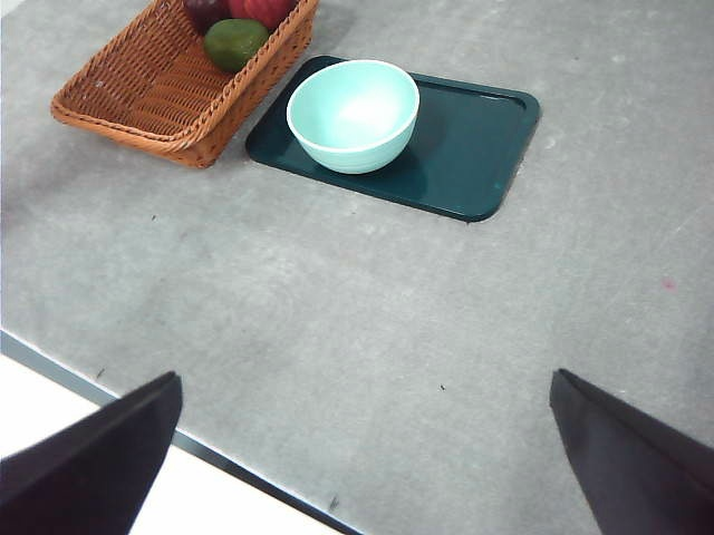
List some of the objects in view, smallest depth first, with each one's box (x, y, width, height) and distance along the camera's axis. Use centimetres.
1. dark green tray: [247, 56, 293, 166], 48.1 cm
2. mint green bowl: [287, 60, 132, 114], 50.3 cm
3. green avocado: [204, 19, 65, 53], 53.4 cm
4. brown wicker basket: [51, 0, 268, 167], 58.7 cm

